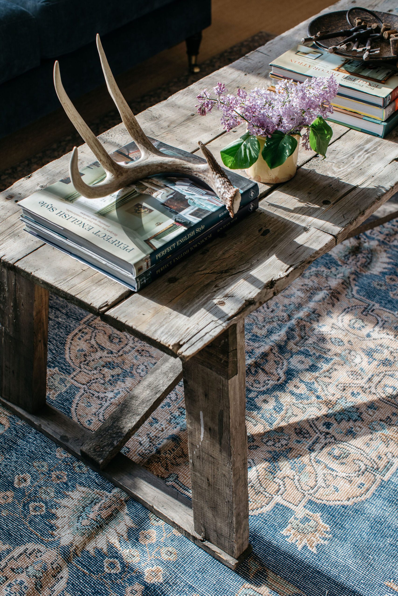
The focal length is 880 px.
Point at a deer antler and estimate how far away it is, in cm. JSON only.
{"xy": [145, 148], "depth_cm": 144.2}
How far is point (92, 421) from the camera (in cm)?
170.4
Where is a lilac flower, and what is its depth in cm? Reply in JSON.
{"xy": [274, 106], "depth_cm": 140.8}
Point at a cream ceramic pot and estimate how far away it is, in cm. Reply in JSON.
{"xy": [275, 172], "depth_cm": 147.8}
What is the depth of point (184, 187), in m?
1.38
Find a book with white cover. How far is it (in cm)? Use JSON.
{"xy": [133, 213], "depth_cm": 132.3}
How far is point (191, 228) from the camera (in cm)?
130.0
